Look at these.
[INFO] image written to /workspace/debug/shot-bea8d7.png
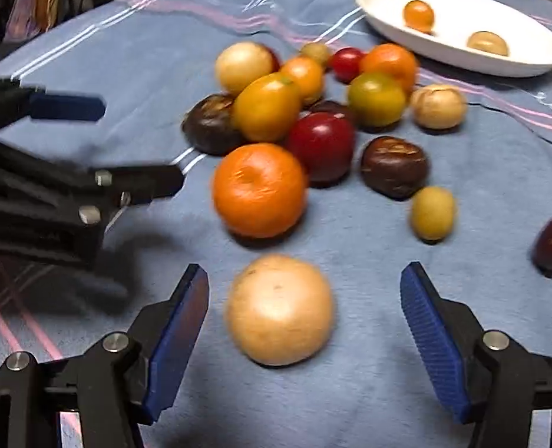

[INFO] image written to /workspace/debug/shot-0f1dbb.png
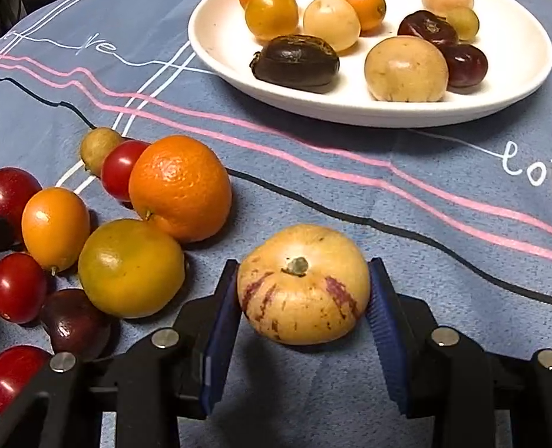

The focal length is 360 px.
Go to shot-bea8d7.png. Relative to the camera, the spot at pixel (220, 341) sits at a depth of 0.15 metres.
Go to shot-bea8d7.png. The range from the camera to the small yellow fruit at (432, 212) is 0.17 metres.
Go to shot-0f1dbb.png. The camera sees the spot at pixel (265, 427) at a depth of 0.11 metres.
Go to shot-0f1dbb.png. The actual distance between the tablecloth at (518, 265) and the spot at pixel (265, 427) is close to 0.12 metres.
